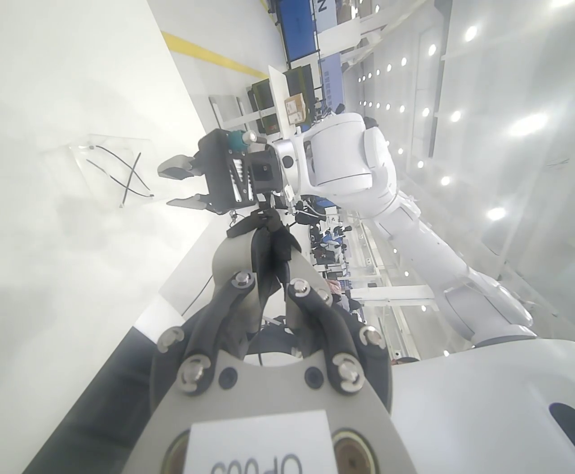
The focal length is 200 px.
**Question:** what depth is pixel x=488, y=147 at
Report lengths in cm. Leave out the unit.
**Answer:** 364

**Question:** what depth is pixel x=272, y=130 at
Report lengths in cm. Leave out the unit.
**Answer:** 298

**Question:** what depth is pixel x=79, y=204 at
Report lengths in cm. Leave out the unit.
**Answer:** 25

**Question:** what depth is pixel x=82, y=129 at
Report lengths in cm. Leave out the unit.
**Answer:** 26

**Question:** what depth is pixel x=437, y=96 at
Report lengths in cm. Leave out the unit.
**Answer:** 439

**Question:** what depth is pixel x=386, y=22 at
Report lengths in cm. Leave out the unit.
**Answer:** 465

